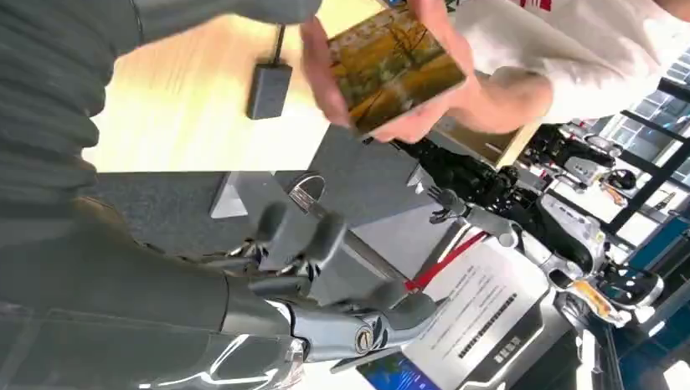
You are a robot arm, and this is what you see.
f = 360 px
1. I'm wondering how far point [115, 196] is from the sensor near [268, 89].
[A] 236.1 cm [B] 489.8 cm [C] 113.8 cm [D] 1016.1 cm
C
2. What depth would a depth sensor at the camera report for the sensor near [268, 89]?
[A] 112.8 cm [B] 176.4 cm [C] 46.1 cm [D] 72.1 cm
C
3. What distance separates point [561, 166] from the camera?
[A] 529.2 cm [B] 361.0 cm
B
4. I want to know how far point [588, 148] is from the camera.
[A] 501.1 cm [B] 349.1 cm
B
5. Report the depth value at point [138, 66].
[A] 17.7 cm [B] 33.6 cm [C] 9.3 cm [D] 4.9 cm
B
